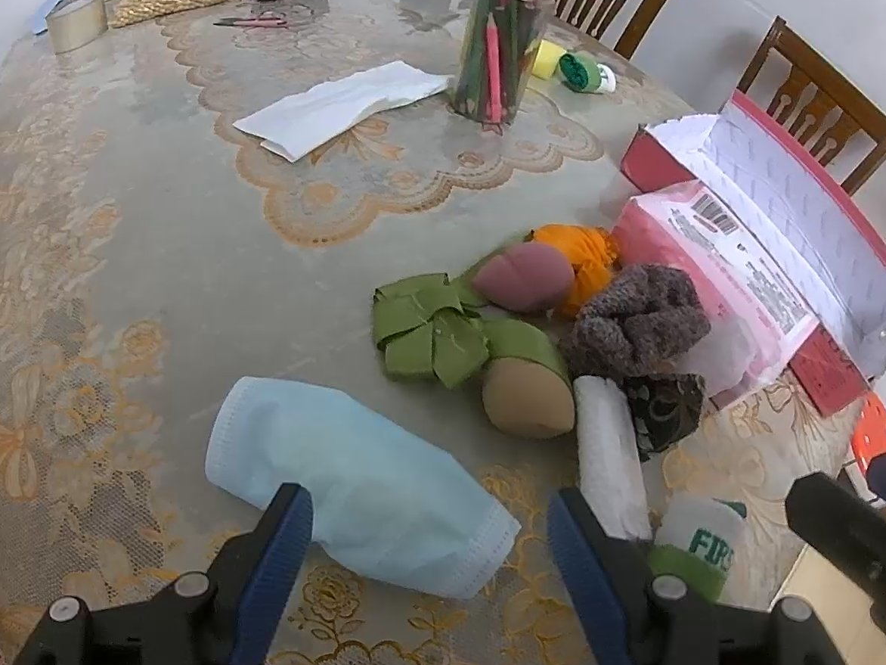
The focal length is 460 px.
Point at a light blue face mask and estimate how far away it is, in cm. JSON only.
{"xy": [398, 511], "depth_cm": 17.4}
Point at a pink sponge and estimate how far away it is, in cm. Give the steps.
Pixel: (528, 278)
Opposite edges: (509, 249), (540, 311)
Size in pixels = √((540 − 509)² + (311 − 249)²) = 69 px
Physical size ≈ 3.7 cm
Distance from the camera = focal length × physical size / size in pixels = 460 × 3.7 / 69 = 24.7 cm
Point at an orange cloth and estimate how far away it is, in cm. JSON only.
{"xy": [590, 251], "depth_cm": 25.8}
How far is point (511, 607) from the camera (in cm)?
18.5
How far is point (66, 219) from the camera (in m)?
0.243
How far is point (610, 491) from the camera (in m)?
0.182
